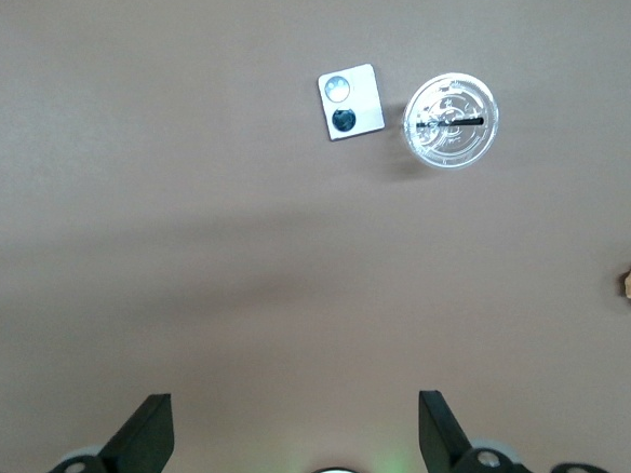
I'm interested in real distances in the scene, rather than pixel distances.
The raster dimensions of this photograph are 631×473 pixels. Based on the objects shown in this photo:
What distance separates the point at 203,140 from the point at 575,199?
532mm

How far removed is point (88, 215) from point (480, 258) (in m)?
0.581

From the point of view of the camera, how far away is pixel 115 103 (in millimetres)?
583

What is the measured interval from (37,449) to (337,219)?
65.2 cm

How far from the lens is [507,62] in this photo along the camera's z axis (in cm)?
55.1

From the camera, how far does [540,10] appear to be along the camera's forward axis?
1.756 feet

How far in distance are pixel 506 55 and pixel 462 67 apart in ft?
0.190

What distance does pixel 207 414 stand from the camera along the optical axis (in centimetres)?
68.5

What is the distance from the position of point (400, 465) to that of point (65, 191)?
685mm

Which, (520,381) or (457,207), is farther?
(520,381)

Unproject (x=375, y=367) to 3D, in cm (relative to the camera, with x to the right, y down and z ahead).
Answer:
(9.5, 20.8, 65.4)

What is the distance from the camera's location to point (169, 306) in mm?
646

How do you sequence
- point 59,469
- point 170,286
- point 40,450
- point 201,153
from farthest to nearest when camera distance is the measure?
point 40,450 > point 170,286 > point 201,153 > point 59,469

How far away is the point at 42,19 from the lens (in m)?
0.564

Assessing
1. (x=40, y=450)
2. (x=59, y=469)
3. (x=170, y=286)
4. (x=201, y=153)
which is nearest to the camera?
(x=59, y=469)

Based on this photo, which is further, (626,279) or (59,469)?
(626,279)

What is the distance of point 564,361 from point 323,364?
1.241ft

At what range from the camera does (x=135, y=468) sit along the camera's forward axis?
4.68 inches

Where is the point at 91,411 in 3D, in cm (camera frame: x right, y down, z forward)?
(-37.4, 29.3, 69.2)

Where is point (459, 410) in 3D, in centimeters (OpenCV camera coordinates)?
(23.4, 28.3, 66.4)

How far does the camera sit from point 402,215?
600mm

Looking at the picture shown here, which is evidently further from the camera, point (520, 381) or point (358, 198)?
point (520, 381)

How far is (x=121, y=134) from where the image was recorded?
0.592 m
